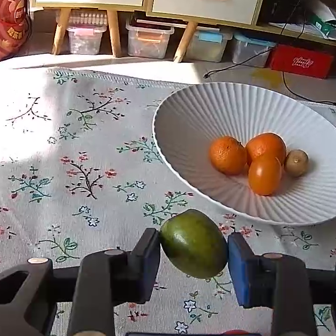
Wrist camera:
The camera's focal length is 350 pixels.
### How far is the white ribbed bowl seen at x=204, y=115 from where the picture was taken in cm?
37.0 centimeters

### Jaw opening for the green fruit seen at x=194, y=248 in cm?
2.6 centimeters

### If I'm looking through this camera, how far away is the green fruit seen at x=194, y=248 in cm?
14.2 centimeters

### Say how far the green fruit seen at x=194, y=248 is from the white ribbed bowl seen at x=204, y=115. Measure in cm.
24.3 centimeters

